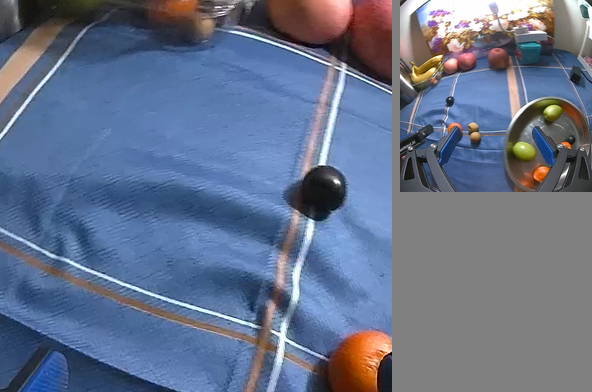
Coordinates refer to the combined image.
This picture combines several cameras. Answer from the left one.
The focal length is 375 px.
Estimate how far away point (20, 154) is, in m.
0.204
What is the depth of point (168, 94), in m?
0.237
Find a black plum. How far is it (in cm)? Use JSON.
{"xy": [324, 188], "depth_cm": 20.6}
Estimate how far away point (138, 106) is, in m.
0.229
